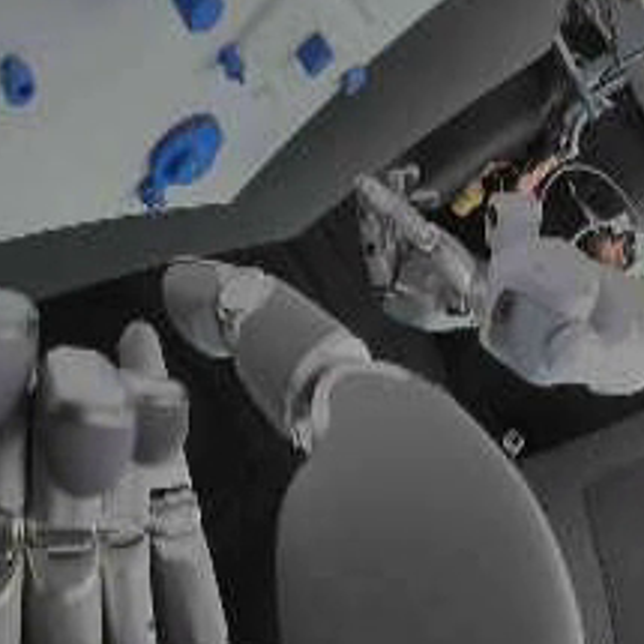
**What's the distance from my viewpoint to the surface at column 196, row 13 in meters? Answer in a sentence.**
The surface at column 196, row 13 sits about 0.126 m away.

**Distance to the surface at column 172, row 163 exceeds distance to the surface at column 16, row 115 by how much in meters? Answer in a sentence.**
That's about 0.123 m.

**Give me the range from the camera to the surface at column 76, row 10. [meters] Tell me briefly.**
Around 0.134 m.

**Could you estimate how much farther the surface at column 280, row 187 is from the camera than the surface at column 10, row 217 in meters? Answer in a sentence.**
It's 0.333 m farther away.

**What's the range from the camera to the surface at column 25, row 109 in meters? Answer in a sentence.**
The surface at column 25, row 109 sits about 0.153 m away.

